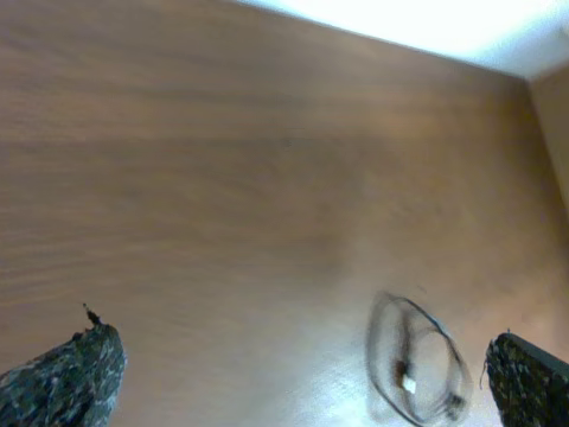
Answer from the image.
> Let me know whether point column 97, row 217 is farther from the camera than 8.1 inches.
yep
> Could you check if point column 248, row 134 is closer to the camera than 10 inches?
nope
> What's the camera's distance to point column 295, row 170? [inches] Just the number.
15.3
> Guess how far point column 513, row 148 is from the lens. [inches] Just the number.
29.3
